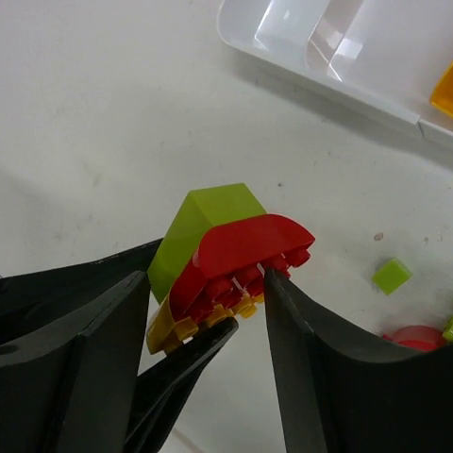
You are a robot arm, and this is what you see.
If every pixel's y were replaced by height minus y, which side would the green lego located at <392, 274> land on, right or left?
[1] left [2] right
[2]
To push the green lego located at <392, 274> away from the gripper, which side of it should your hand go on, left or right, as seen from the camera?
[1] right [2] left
[2]
